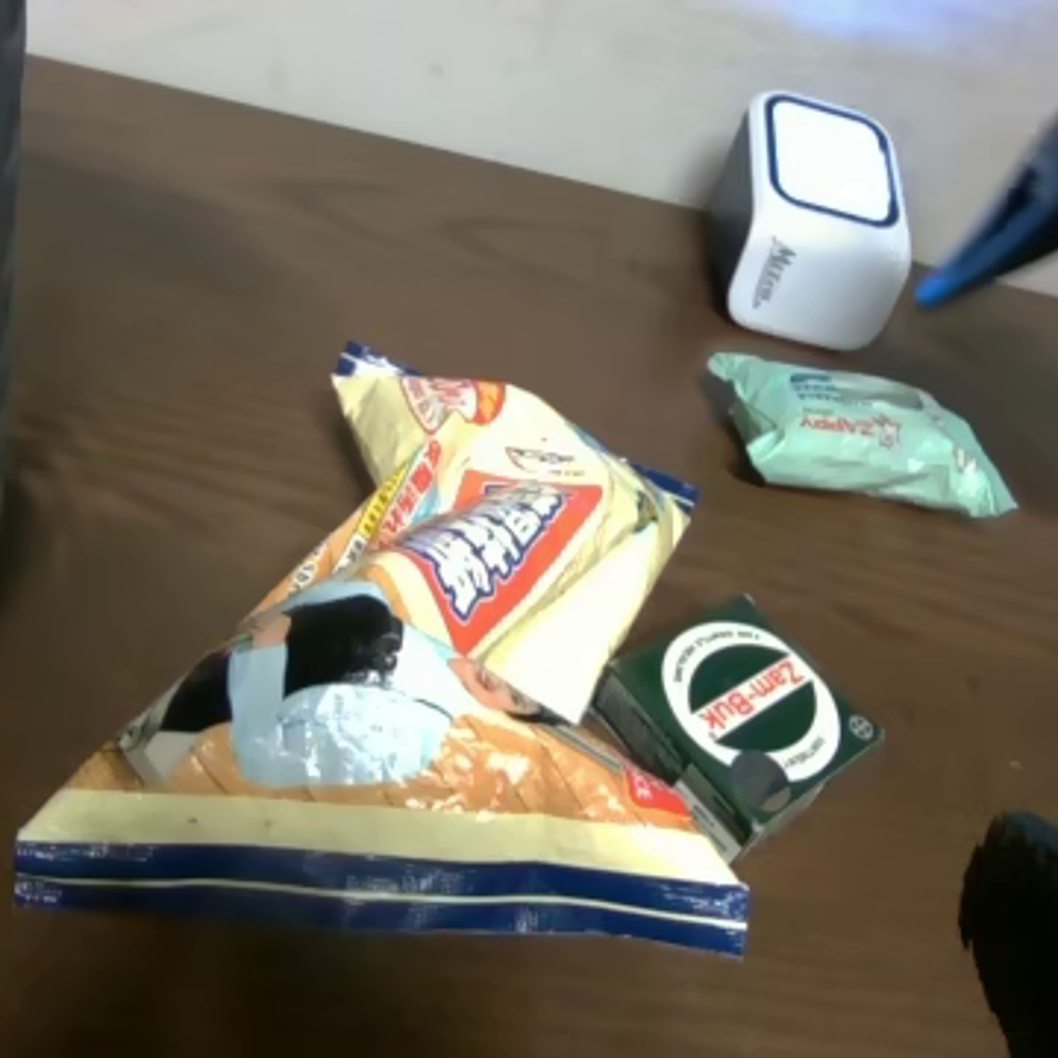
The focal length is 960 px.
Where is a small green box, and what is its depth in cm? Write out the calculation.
Pixel: (730, 718)
Edges: (660, 641), (809, 799)
Apparent size = √((809 - 660)² + (799 - 641)²) = 217 px
Physical size ≈ 6.1 cm
Depth = focal length × physical size / apparent size = 960 × 6.1 / 217 = 27.0 cm
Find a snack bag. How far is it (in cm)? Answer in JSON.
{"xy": [847, 430], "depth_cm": 39.1}
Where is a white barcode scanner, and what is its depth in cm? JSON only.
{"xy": [806, 221], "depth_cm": 46.0}
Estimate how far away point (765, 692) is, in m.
0.28
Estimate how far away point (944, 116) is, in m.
0.56
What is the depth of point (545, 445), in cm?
28.0
